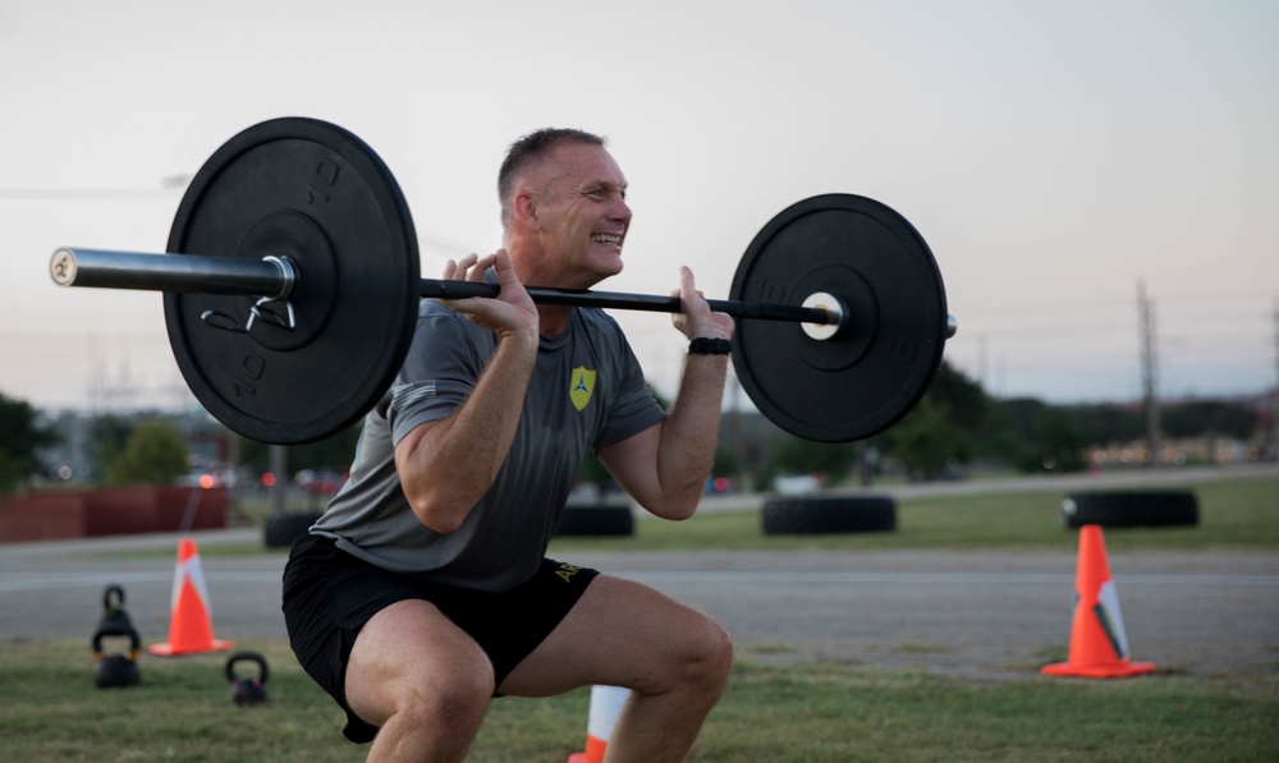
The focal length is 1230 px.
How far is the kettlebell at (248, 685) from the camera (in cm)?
561.3
